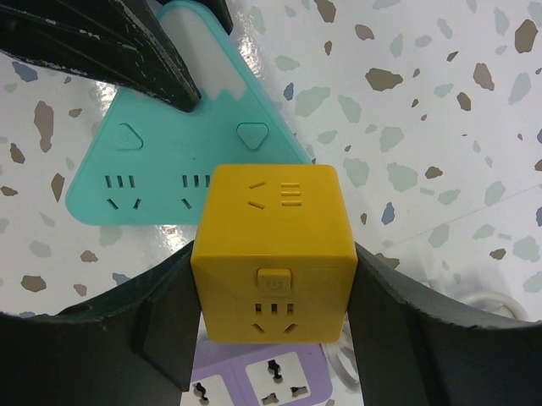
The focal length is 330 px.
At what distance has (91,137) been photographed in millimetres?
212

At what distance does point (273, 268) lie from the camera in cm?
11.5

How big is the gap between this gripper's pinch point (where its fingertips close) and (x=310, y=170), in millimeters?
39

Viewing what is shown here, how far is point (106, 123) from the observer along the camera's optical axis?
16.9 centimetres

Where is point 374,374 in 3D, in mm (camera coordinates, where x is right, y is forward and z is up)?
(29, 99, -50)

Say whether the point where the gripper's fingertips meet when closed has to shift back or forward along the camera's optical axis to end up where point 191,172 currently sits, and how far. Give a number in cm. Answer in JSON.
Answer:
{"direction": "forward", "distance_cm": 3.1}

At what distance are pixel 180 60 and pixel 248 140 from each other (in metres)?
0.050

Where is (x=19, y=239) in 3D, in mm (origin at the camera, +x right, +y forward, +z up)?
(-172, 219, -21)

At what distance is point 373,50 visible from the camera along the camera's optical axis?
21.6 cm

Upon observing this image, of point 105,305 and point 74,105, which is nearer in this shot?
point 105,305

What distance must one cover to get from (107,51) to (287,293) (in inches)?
4.74

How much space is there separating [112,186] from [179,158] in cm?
4.2

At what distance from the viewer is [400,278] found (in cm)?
9.9

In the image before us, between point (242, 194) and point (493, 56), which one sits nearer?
point (242, 194)

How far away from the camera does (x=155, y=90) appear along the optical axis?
15.1cm

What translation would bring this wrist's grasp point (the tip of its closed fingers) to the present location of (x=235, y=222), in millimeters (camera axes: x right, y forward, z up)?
(-15, -25, 13)

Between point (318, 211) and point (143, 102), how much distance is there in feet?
0.343

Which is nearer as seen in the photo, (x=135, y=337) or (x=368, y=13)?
(x=135, y=337)

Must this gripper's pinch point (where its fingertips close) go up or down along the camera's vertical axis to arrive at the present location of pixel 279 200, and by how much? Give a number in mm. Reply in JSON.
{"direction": "up", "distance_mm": 21}

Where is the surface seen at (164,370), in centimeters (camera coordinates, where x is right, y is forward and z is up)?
(-3.1, 9.2, -4.5)

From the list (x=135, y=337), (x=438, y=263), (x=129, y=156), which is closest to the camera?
(x=135, y=337)

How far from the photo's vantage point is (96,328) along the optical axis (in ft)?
0.190

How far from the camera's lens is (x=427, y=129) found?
227mm

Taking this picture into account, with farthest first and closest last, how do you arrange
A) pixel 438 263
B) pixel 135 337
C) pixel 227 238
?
1. pixel 438 263
2. pixel 227 238
3. pixel 135 337

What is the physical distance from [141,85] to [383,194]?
16.5cm

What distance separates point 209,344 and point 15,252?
0.143 metres

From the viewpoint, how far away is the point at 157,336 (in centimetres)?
8.6
